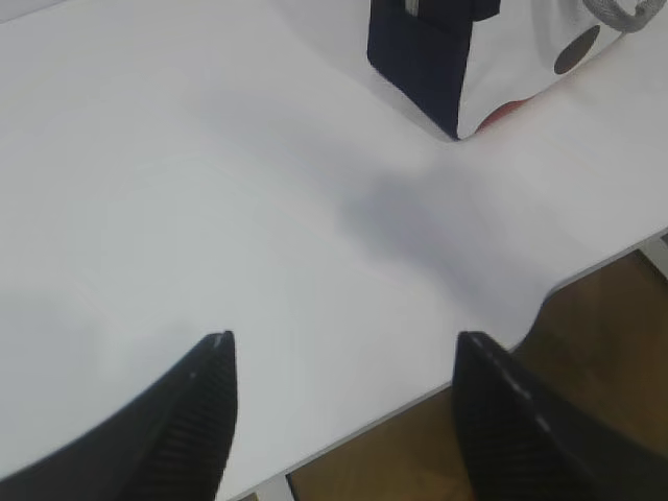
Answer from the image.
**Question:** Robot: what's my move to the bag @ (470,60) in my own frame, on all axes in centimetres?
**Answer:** right by 9.7 cm, up by 6.0 cm, forward by 31.1 cm

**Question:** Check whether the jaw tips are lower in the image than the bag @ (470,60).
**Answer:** yes

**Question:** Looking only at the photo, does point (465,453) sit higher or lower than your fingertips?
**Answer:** lower

